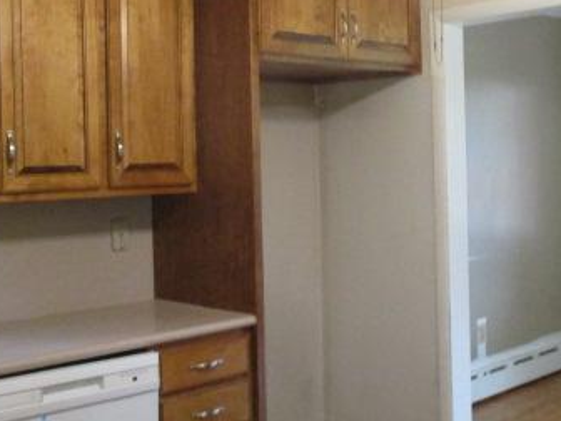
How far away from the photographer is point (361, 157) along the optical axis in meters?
3.63

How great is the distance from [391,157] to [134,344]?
143 centimetres

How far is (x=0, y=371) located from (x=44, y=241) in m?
0.75

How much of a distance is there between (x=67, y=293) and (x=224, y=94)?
90cm

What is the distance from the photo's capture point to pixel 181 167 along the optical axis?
3005 millimetres

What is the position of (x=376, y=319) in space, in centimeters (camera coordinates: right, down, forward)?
(41, 46, 363)

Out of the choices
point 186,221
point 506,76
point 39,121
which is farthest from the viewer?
point 506,76

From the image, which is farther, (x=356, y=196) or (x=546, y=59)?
(x=546, y=59)

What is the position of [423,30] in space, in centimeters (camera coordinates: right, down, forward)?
(58, -73, 338)

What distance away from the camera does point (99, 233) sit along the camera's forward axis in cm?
316

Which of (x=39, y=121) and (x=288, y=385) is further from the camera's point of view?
(x=288, y=385)

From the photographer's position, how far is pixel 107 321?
2.88 meters

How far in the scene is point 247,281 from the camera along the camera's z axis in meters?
2.93

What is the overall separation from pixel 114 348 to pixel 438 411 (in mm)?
1485

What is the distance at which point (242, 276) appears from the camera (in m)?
2.95

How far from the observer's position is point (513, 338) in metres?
4.86

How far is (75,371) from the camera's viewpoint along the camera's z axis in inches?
96.7

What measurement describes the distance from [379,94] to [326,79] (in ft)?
0.80

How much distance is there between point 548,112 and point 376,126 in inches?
79.7

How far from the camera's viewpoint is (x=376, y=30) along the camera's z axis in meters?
3.22

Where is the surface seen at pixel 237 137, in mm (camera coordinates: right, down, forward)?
(-143, -247, 2884)

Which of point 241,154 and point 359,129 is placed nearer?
point 241,154

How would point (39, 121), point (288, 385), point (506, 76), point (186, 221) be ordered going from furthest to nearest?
point (506, 76) → point (288, 385) → point (186, 221) → point (39, 121)
